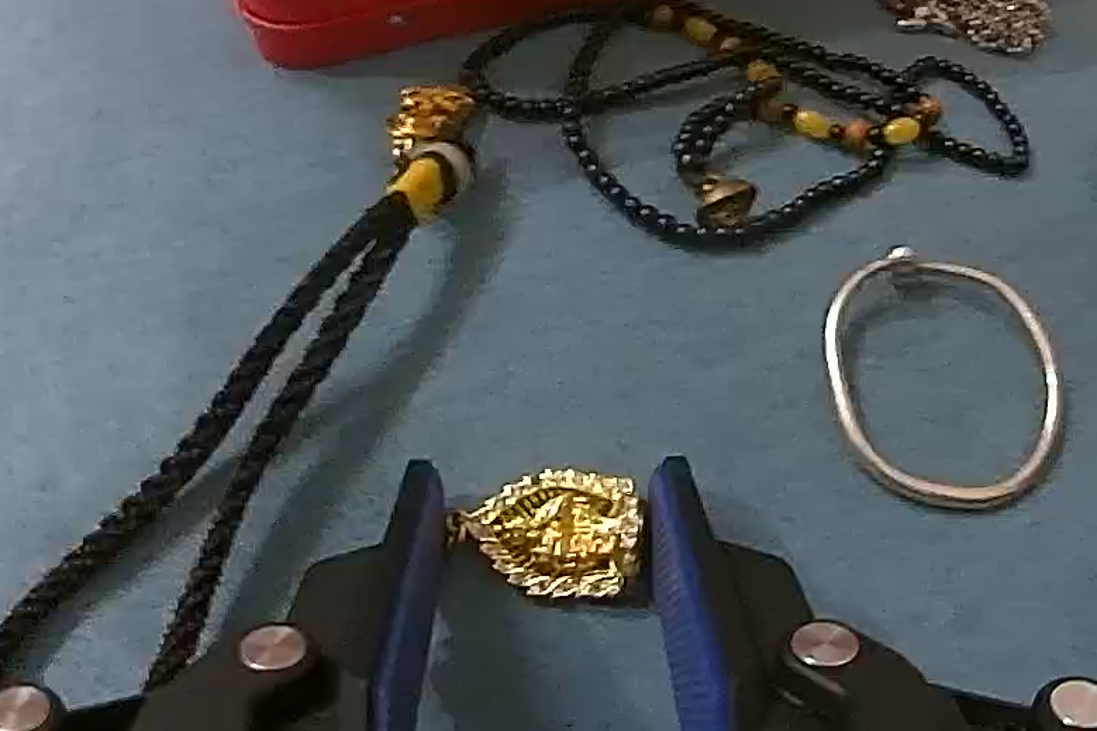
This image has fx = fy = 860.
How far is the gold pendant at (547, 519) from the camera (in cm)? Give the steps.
Actual size ≈ 2.0 cm
Edge pixels: (546, 603), (549, 469)
Apparent size = √((549 − 546)² + (603 − 469)²) = 134 px
Distance = focal length × actual size ÷ apparent size = 860 × 2.0 ÷ 134 = 12.8 cm
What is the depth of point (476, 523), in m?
0.122
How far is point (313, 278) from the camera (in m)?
0.132
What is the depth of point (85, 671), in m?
0.105
